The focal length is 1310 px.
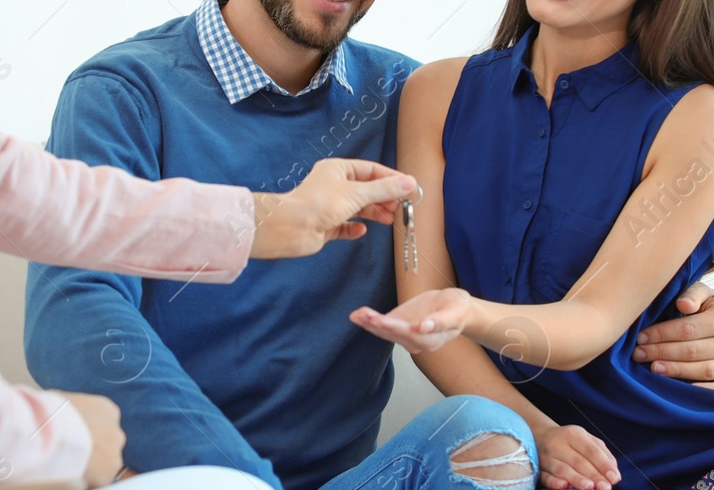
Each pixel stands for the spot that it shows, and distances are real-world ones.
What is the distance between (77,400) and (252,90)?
98 centimetres

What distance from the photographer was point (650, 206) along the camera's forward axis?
184cm

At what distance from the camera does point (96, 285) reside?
5.52ft

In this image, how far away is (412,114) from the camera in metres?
2.03

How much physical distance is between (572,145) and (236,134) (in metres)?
0.49

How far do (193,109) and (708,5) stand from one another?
2.52 ft

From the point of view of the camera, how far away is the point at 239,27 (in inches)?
79.6

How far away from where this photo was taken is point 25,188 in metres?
1.19

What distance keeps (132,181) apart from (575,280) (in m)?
0.81

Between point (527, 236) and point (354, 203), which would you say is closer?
point (354, 203)

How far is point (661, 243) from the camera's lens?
1.82m

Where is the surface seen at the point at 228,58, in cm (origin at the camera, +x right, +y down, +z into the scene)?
(-19, -28, 192)

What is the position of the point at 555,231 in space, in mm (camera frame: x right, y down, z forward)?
(284, -20, 1895)

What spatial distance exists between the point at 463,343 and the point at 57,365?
0.57 meters

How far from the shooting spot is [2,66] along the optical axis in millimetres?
2505

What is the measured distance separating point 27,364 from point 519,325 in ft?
2.20

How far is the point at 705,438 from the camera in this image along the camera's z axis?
1.84m

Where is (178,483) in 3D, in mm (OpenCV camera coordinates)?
(-136, 180, 1009)

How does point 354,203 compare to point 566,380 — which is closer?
point 354,203

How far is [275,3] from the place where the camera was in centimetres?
196
